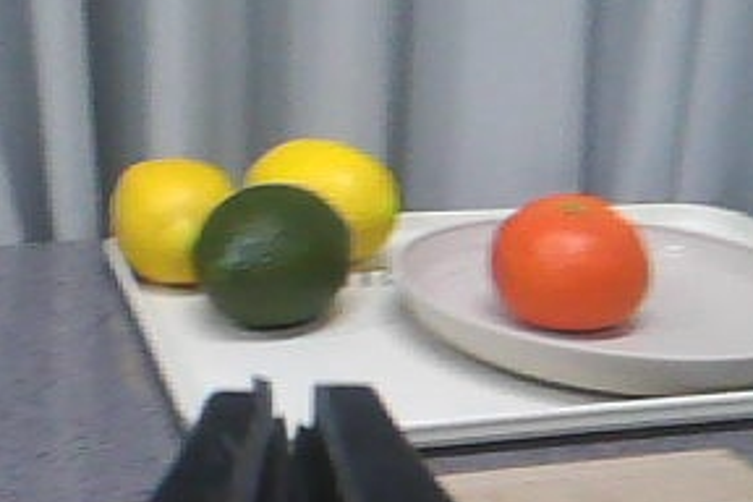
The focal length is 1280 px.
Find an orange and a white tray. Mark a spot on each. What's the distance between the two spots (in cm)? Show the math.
Orange: at (568, 262), depth ≈ 55.9 cm
White tray: at (448, 398), depth ≈ 52.0 cm
Gap in the image plane ≈ 7.8 cm
Depth gap = 55.9 - 52.0 = 3.9 cm
Straight-line distance = √(gap in the image plane² + depth gap²) = √(7.8² + 3.9²) = 8.7 cm
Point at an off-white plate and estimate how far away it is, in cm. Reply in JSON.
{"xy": [733, 315], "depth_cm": 62.6}
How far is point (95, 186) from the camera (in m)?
0.72
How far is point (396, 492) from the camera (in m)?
0.10
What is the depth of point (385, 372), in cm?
54.4
